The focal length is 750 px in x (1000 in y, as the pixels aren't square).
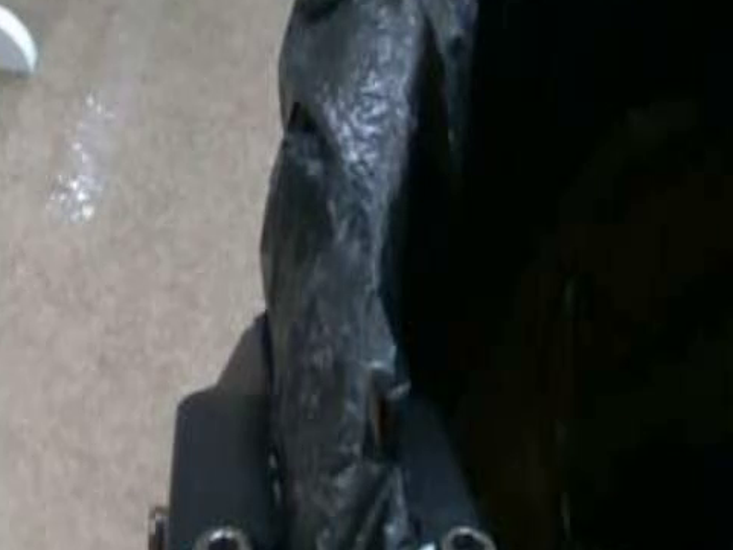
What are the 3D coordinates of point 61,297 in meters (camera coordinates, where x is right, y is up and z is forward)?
(-0.276, -0.014, 0.653)

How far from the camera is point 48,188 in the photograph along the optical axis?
2.370 ft

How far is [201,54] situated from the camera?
2.910ft

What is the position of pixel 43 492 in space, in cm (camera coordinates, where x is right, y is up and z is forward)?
(-25.1, -12.7, 54.7)

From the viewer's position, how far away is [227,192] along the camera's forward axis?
77.2 centimetres

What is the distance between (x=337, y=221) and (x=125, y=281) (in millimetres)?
610

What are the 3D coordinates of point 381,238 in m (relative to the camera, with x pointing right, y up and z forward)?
(0.002, 0.004, 0.112)

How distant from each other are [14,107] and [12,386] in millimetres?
288

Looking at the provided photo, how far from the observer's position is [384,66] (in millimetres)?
122

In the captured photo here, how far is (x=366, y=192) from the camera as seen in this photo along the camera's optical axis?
0.112m

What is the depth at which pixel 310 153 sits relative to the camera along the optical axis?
4.54 inches

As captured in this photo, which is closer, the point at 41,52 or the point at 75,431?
the point at 75,431

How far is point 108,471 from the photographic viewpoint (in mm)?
571

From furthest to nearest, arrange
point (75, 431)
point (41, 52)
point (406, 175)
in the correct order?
point (41, 52) > point (75, 431) > point (406, 175)

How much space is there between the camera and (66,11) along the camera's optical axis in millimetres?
881

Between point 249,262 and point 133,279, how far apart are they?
0.368 feet

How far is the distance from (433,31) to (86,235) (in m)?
0.635

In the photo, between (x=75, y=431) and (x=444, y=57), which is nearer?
(x=444, y=57)

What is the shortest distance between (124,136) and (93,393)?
0.854ft

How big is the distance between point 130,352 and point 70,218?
141 millimetres

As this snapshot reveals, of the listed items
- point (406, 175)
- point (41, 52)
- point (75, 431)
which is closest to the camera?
point (406, 175)

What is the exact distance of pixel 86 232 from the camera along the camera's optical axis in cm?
70.3
